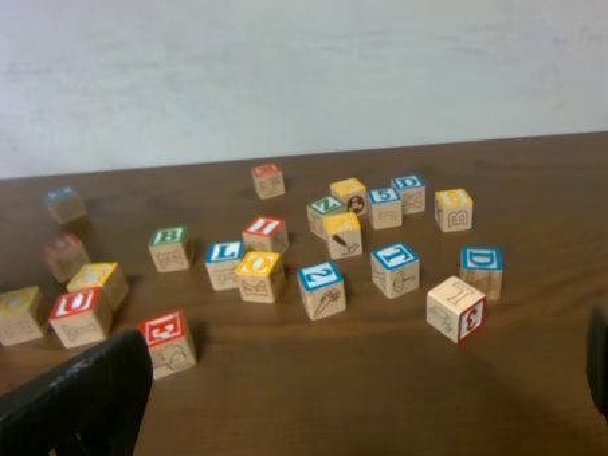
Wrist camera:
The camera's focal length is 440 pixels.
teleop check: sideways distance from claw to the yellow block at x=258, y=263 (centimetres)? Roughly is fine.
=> left: 9
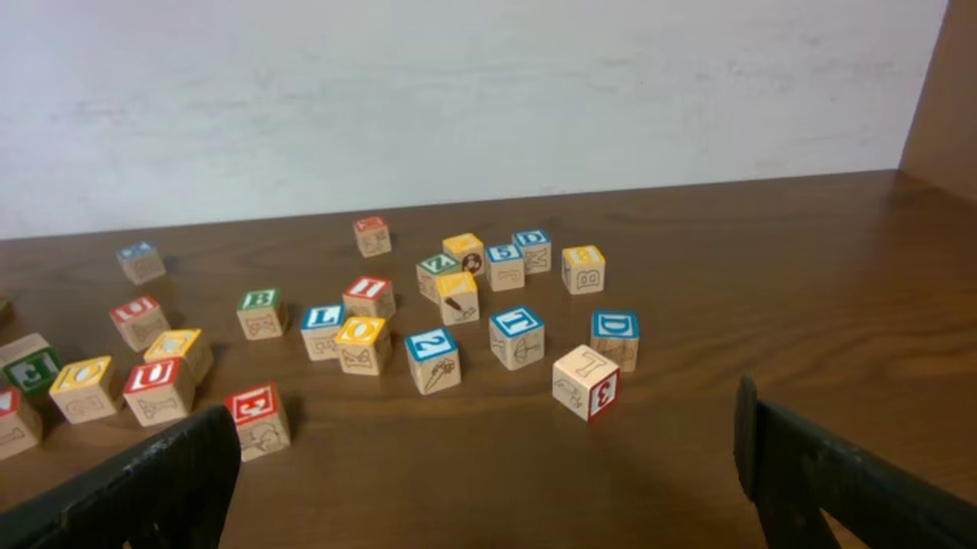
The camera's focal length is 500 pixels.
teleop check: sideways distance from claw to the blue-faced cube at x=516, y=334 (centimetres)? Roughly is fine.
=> right: 2
